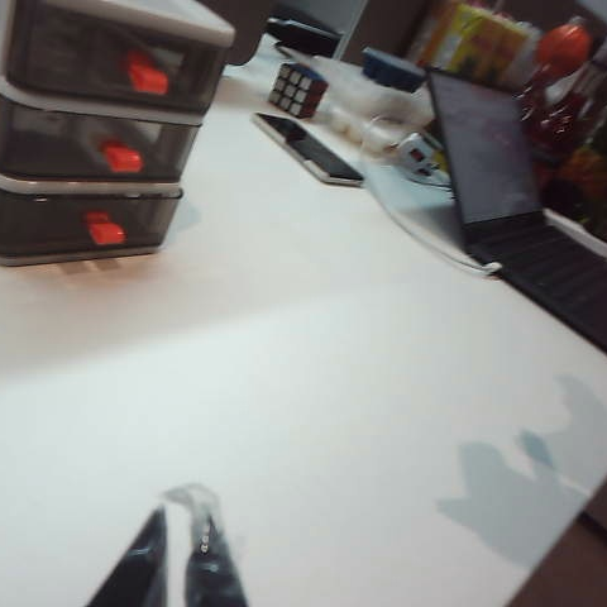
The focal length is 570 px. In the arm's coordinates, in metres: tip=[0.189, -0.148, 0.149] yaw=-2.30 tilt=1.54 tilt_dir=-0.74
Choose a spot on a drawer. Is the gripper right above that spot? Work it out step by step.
Drawer: at (39, 144)
Going straight down, the gripper lands: below the image
Gap right in the image ≈ -0.095 m
Gap up in the image ≈ 0.250 m
Image right, in the arm's axes = (cos(yaw), sin(yaw)) = (cos(-2.30), sin(-2.30)) = (-0.666, -0.746)
Image up, in the arm's axes = (-sin(yaw), cos(yaw)) = (0.746, -0.666)
Move = gap right × image right + gap up × image up = -0.095 × (-0.666, -0.746) + 0.250 × (0.746, -0.666) = (0.250, -0.096) m
Goal = tip + move = (0.189, -0.148) + (0.250, -0.096) = (0.439, -0.244) m
Length of the move = √(0.250² + (-0.096)²) = 0.268 m
Lined up (within 0.02 m)? 0.268 ≥ 0.02, so no
